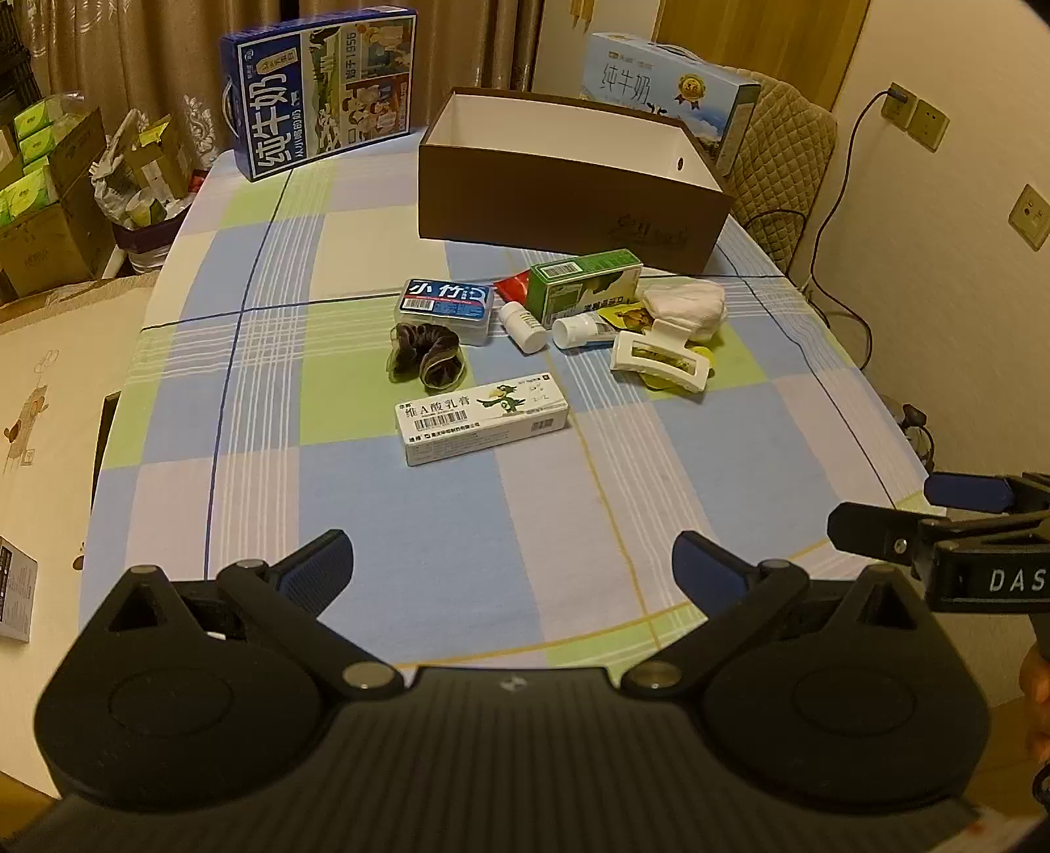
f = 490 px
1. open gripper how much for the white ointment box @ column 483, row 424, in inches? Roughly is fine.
2 in
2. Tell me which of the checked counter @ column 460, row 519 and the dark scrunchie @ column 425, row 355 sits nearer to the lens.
the checked counter
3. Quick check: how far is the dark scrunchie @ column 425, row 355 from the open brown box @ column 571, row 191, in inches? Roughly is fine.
9 in
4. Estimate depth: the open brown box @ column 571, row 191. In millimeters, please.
467 mm
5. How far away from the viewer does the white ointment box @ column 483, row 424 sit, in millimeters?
348 mm
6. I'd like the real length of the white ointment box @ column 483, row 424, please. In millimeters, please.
125 mm
